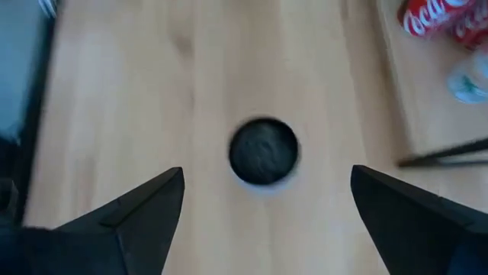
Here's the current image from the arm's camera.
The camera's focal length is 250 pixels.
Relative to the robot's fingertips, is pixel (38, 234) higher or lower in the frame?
lower

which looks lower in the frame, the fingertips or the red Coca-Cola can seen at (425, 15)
the fingertips

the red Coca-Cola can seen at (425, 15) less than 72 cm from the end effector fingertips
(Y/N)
Y

